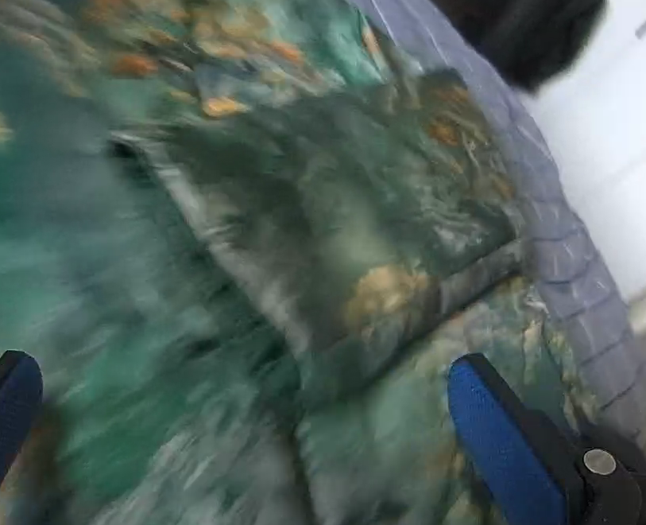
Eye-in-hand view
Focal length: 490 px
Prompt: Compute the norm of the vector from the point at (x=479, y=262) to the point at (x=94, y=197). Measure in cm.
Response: Approx. 24.0 cm

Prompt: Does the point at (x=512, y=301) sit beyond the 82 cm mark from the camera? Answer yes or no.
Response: No

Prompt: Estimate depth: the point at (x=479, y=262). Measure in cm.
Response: Approx. 31.8 cm

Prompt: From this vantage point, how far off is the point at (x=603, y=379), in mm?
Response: Approx. 443 mm

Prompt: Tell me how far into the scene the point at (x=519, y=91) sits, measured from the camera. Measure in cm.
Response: Approx. 223.5 cm

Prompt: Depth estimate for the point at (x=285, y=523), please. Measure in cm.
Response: Approx. 17.2 cm

